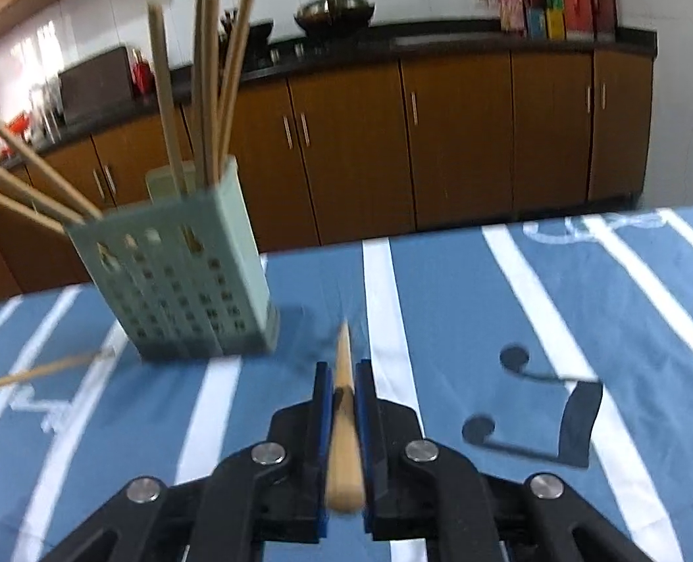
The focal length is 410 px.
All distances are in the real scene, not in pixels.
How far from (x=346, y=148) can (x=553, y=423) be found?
125.1cm

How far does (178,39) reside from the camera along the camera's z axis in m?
1.495

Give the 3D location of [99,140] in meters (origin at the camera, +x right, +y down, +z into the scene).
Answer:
(-0.891, -0.504, 1.202)

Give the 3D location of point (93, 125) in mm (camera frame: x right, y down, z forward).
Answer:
(-916, -563, 1180)

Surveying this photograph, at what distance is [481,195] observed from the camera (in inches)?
58.42

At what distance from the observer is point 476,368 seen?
26.8cm

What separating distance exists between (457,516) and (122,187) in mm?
1563

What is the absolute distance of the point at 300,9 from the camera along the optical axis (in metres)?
1.277

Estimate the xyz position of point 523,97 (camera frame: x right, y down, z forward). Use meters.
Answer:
(0.646, -0.665, 1.263)

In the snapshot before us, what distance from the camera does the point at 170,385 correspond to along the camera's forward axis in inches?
11.50

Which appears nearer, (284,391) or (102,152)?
(284,391)

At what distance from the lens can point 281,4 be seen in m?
1.467

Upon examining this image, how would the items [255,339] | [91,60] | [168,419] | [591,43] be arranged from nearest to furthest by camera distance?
[168,419] < [255,339] < [591,43] < [91,60]

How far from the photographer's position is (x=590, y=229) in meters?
0.392

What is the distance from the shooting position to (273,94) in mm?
1206

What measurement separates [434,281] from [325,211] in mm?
1150

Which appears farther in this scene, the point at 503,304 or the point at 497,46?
the point at 497,46

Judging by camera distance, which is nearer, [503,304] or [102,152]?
[503,304]

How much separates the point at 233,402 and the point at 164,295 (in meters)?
0.092

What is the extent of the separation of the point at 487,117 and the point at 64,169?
62.71 inches

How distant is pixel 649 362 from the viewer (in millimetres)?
235

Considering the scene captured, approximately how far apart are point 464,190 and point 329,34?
79.0 cm

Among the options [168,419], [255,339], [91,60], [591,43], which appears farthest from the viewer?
[91,60]
